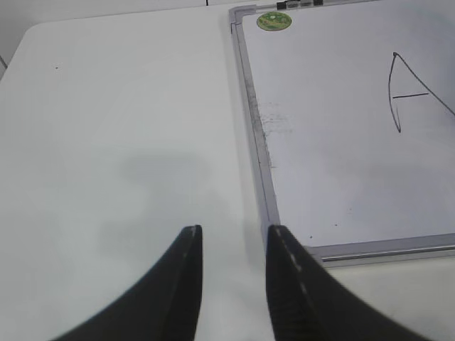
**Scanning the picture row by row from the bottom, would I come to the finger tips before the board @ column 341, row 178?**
Yes.

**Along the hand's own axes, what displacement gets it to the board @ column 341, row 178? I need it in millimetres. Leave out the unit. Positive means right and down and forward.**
113, 73, 231

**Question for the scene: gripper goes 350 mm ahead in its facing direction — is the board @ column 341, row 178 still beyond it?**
No.

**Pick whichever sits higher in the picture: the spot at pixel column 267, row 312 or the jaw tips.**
The jaw tips.

